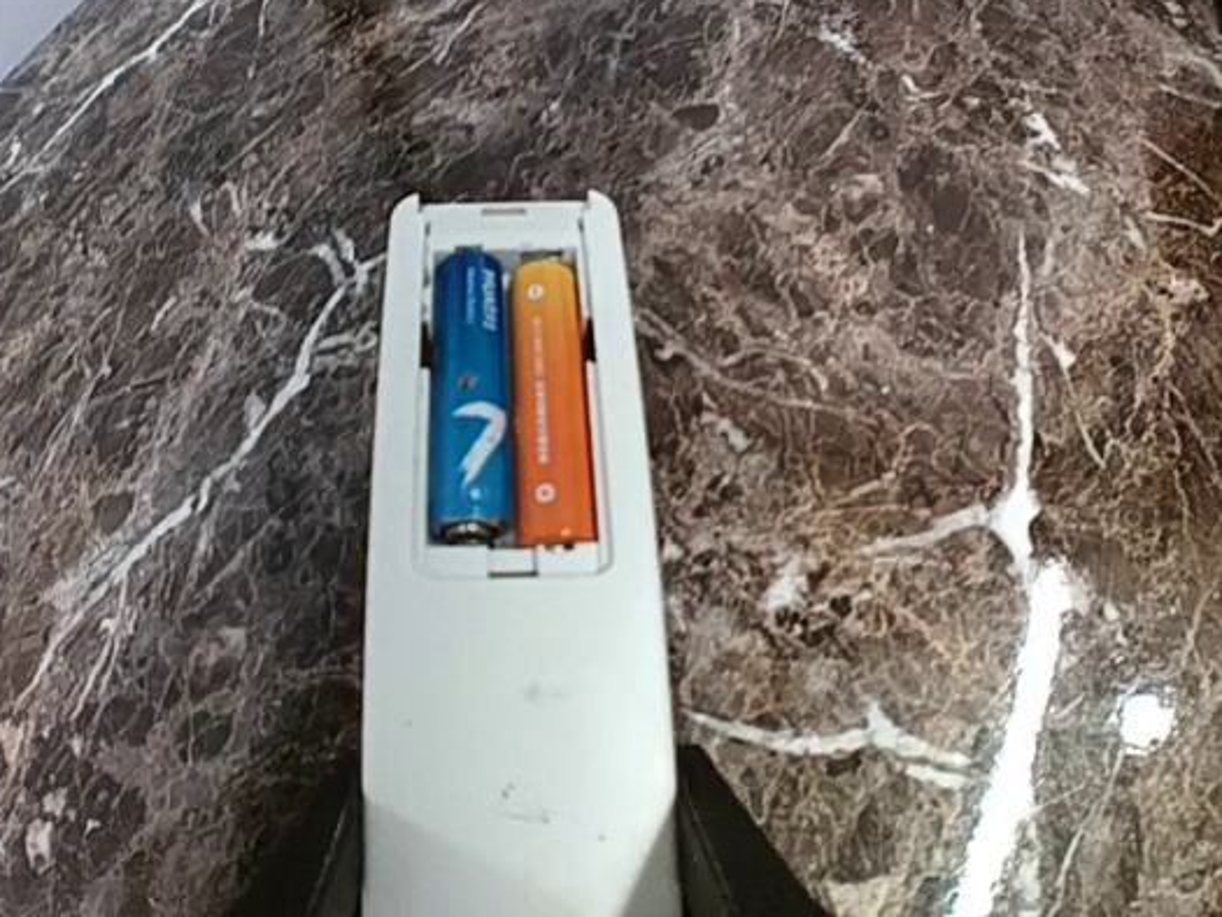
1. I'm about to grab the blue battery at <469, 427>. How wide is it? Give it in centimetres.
1.0 cm
